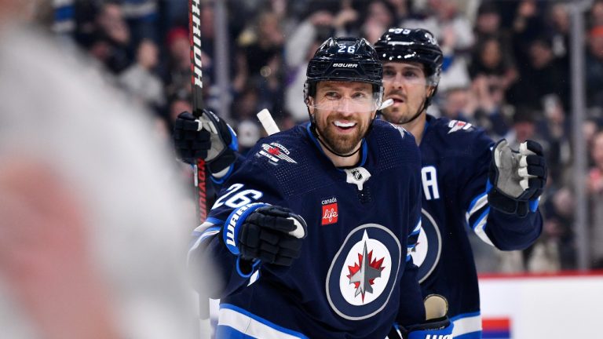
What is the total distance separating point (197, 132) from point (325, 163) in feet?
4.42

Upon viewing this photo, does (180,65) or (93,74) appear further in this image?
(180,65)

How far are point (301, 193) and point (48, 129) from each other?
12.9 feet

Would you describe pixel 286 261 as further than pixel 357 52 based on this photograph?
No

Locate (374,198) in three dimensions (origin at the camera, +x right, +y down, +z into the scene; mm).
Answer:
(220, 89, 5469)

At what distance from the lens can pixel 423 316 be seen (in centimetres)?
600

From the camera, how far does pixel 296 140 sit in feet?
18.2

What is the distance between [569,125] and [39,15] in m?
9.40

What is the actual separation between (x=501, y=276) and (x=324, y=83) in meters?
4.09

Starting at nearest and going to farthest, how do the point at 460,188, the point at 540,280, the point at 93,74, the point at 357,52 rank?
the point at 93,74, the point at 357,52, the point at 460,188, the point at 540,280

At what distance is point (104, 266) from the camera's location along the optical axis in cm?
136

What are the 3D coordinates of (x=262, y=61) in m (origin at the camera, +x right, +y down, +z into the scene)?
(-0.23, -0.64, 10.69)

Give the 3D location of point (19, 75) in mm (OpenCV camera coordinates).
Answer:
(-208, -69, 1330)

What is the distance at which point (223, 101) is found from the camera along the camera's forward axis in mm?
10289

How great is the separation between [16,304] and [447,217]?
5.63 metres

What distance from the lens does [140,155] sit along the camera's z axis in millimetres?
1363

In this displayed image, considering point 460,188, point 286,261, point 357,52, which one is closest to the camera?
point 286,261

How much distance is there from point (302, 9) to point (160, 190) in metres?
9.30

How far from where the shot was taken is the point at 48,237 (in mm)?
1326

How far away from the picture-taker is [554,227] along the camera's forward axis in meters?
10.5

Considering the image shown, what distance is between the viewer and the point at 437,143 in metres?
6.96

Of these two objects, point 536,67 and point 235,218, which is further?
point 536,67

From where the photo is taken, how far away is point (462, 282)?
6996 mm
